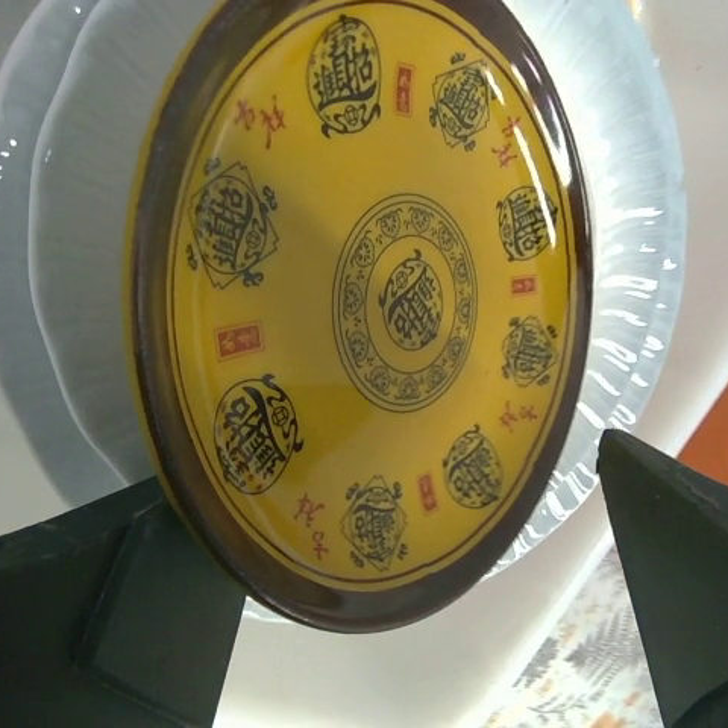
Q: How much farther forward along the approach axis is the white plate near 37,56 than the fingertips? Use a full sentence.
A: The along-axis distance from the fingertips to the white plate near 37,56 works out to 0.030m.
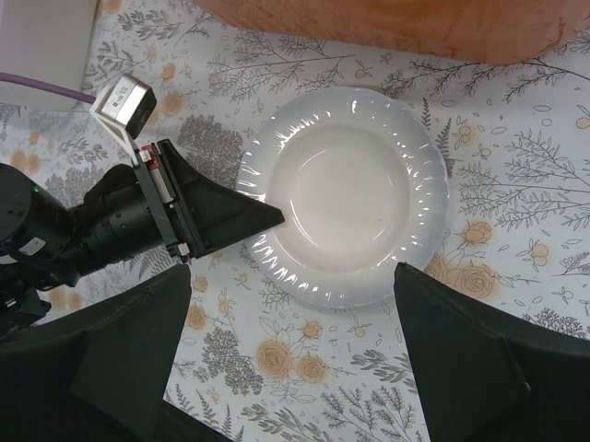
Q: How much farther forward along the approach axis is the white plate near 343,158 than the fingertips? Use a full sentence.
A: The along-axis distance from the fingertips to the white plate near 343,158 works out to 0.173m.
